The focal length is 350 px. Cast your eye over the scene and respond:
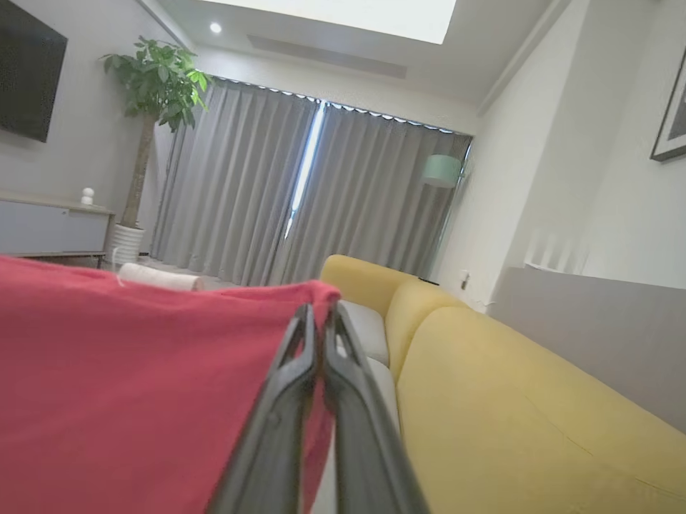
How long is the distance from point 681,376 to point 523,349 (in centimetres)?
24.8

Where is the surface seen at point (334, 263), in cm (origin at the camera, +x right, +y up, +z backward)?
(-6.7, -4.9, -272.2)

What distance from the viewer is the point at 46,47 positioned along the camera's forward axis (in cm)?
213.8

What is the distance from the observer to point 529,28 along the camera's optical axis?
2.333 meters

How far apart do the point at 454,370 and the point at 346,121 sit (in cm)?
321.5

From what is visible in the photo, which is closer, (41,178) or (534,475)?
(534,475)

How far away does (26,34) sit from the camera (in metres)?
1.994

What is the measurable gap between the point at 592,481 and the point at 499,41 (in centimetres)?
285.7

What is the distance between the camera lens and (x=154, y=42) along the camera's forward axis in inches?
112.46

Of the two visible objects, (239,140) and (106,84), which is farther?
(239,140)

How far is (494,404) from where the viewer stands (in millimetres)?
568

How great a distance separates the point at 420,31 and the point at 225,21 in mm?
1789

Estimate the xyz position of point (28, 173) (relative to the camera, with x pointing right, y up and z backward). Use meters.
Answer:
(-2.166, 0.584, -2.266)

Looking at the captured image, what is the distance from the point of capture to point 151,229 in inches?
145.24

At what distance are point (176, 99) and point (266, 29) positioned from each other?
1.025m

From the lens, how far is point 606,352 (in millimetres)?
805

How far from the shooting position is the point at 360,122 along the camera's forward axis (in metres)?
3.567

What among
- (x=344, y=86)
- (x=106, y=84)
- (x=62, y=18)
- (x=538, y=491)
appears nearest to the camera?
(x=538, y=491)

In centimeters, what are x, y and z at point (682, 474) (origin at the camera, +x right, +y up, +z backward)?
(35.5, -22.6, -35.5)

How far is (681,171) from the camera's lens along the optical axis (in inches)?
44.58

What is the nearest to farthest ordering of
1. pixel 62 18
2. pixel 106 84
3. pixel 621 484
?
pixel 621 484 < pixel 62 18 < pixel 106 84

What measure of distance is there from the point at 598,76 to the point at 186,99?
113.80 inches

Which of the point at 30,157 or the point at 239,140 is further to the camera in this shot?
the point at 239,140
